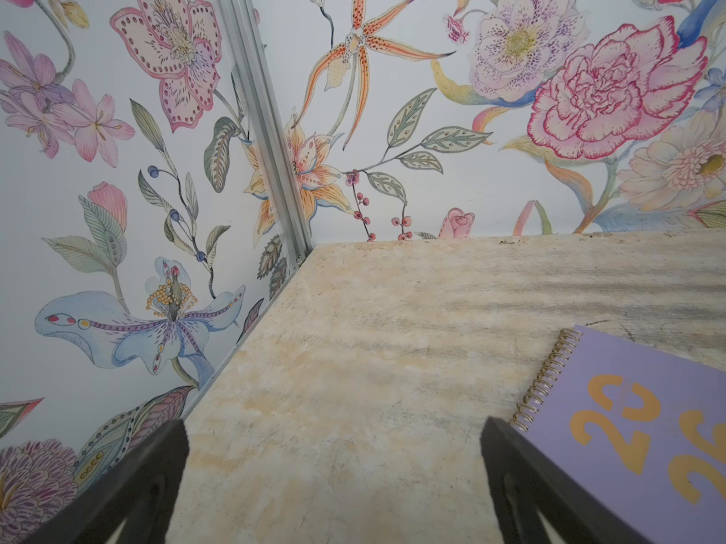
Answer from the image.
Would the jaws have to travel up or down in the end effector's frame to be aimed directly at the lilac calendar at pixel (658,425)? Down.
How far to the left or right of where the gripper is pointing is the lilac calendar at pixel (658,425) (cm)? Right: 19.9 centimeters.
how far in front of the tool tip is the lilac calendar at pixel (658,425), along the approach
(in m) 0.064 meters.
